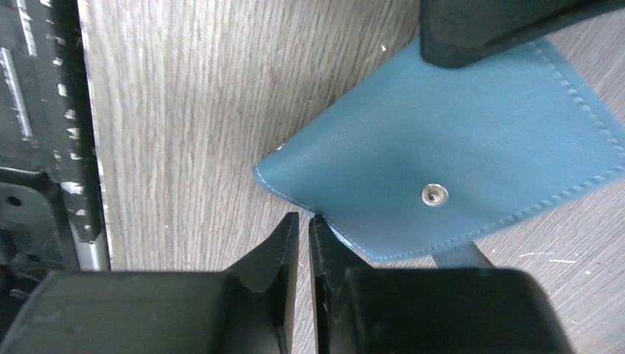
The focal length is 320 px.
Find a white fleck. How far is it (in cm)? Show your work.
Pixel: (72, 187)
Edges: (60, 186), (84, 188)
Size in the image = sqrt((84 - 60)**2 + (188 - 186)**2) = 24 px
Physical size ~ 1.1 cm
Depth = focal length * physical size / size in the image = 320 * 1.1 / 24 = 14.7 cm
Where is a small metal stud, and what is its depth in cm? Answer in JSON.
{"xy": [435, 195], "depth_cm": 10.8}
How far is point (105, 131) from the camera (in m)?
0.136
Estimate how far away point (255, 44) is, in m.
0.117
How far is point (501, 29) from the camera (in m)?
0.078
